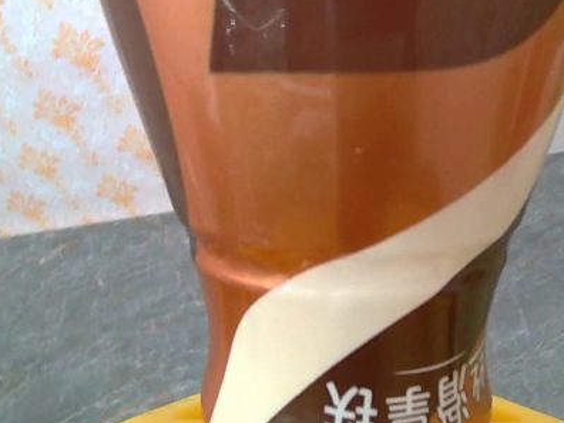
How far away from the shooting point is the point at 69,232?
764 millimetres

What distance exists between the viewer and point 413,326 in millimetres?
57

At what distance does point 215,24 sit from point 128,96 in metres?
0.59

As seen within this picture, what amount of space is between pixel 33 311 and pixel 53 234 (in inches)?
5.05

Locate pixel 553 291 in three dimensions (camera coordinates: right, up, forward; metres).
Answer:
(0.232, -0.068, 0.450)

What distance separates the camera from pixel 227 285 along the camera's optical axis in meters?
0.06

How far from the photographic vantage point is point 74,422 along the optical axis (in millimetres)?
544

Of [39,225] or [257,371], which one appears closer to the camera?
[257,371]

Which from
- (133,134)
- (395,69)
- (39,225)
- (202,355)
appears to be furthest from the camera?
(39,225)

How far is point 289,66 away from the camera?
4.9 cm

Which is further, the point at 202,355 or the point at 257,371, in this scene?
the point at 202,355

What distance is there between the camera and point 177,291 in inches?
24.25

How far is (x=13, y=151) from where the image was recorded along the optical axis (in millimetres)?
708

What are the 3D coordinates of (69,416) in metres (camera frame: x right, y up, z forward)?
(-0.198, -0.193, 0.553)

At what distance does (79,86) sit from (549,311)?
0.52m

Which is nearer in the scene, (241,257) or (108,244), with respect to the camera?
(241,257)

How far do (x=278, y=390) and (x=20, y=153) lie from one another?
720 millimetres

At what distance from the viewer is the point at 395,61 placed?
4.7 cm

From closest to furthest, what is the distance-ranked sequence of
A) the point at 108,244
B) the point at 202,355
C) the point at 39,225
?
the point at 202,355 → the point at 108,244 → the point at 39,225

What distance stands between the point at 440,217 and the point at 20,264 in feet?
2.57

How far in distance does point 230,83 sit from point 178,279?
1.943 ft

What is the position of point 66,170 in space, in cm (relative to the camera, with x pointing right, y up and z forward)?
(-25.9, 5.0, 71.4)

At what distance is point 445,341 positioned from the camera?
0.192ft
